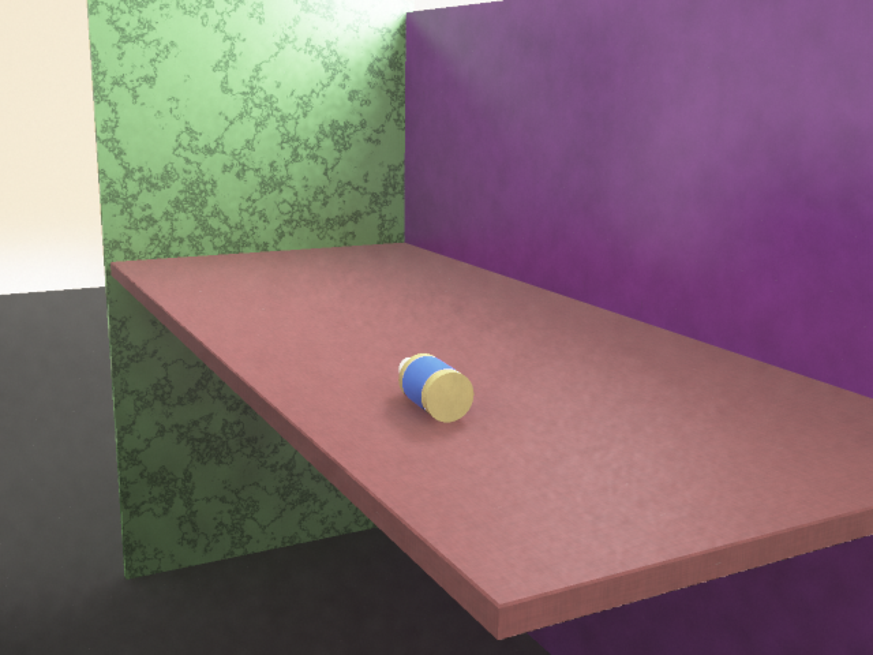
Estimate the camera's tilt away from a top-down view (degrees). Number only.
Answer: 76
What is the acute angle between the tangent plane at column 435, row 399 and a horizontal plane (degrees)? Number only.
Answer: 90
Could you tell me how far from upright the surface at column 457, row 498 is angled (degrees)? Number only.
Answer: 90
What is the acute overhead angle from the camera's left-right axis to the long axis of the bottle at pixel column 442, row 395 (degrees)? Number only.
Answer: 67
